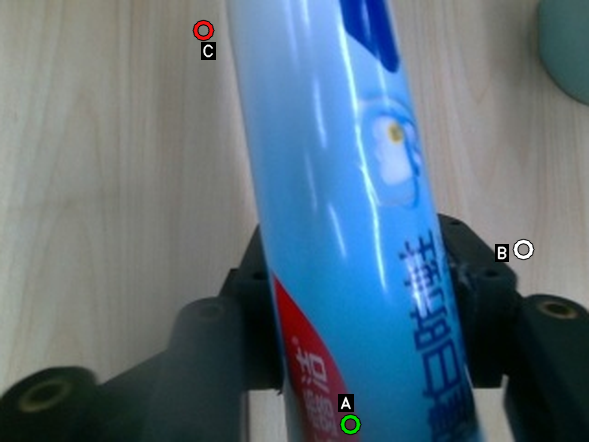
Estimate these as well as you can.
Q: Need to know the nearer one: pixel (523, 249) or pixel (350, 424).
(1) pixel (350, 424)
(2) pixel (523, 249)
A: 1
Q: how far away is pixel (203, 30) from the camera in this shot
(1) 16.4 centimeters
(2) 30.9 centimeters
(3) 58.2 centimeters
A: 1
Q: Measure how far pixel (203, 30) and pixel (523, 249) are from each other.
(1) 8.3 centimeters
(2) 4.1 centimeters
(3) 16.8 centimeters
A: 3
